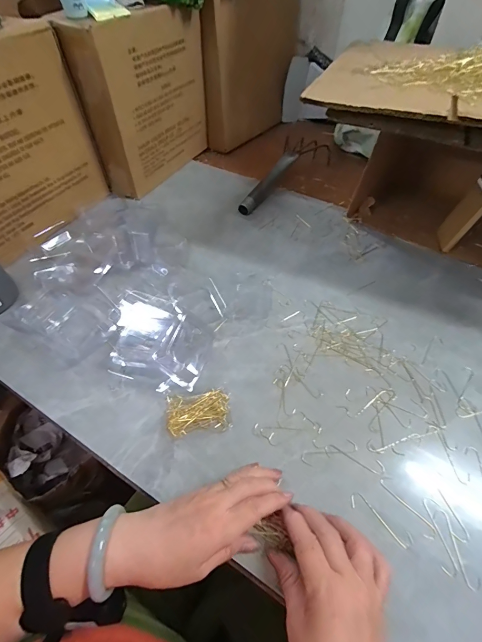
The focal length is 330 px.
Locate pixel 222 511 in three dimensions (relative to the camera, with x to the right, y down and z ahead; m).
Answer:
(-0.016, 0.165, 0.283)

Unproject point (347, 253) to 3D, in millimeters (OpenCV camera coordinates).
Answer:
(188, -119, 575)

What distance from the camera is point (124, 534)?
0.275 metres

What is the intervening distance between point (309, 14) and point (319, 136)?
29.8 centimetres

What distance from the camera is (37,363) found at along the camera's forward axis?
0.435 meters

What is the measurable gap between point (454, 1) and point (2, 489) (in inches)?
47.63

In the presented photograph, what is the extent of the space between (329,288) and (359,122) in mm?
231

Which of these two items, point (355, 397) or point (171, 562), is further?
point (355, 397)

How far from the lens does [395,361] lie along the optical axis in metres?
0.437

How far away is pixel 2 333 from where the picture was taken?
0.475 metres

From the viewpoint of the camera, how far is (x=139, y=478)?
0.347 metres

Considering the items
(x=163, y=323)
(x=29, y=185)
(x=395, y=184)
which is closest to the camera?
(x=163, y=323)

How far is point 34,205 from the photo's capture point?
1.856 feet

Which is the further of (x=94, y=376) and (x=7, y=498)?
(x=7, y=498)

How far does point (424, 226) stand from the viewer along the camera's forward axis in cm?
62.6

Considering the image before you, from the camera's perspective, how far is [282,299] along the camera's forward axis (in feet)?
1.661

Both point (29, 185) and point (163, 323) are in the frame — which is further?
point (29, 185)

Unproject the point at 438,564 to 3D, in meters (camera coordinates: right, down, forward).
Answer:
(0.182, 0.225, 0.301)

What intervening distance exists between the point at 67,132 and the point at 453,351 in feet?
2.320

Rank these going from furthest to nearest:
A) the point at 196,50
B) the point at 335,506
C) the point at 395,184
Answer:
the point at 395,184, the point at 196,50, the point at 335,506

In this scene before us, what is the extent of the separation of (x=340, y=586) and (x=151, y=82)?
76.6 centimetres

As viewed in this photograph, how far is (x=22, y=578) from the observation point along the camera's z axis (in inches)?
10.39

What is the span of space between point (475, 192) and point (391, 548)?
0.521 meters
